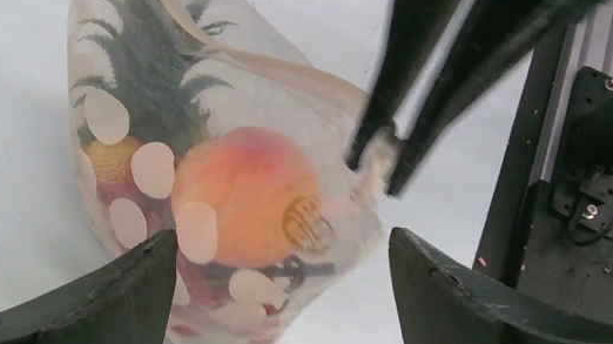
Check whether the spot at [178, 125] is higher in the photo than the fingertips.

yes

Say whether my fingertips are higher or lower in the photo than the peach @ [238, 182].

lower

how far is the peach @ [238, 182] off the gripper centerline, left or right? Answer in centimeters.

left: 1.7

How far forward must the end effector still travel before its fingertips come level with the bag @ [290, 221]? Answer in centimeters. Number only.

2.9

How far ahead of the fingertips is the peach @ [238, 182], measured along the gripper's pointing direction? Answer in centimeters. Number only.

4.6

